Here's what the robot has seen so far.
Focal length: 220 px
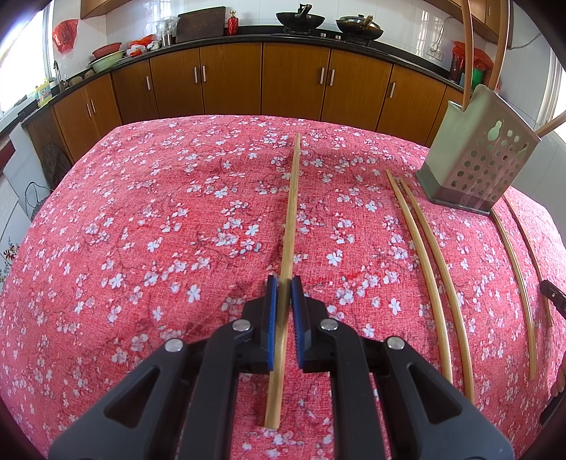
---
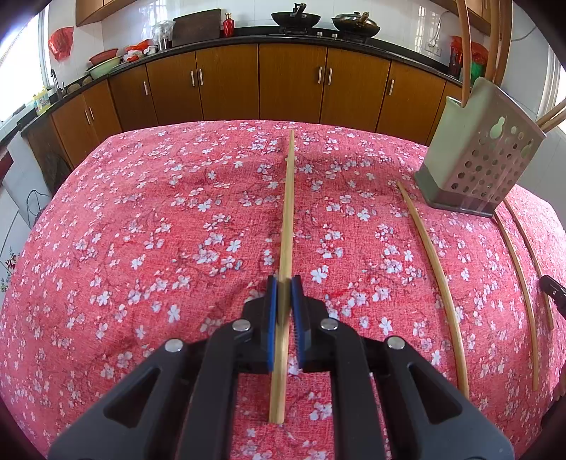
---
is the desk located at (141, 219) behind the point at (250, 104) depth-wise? no
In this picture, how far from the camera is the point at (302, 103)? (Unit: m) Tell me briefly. Somewhere near 1.154m.
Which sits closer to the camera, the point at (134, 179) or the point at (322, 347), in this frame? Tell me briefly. The point at (322, 347), by the look of it.
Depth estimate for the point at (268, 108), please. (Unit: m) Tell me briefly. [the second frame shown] Looks like 1.190m.
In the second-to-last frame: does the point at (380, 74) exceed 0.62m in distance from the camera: yes
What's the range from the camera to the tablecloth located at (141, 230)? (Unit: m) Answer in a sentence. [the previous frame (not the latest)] The camera is 0.146m from the tablecloth located at (141, 230).
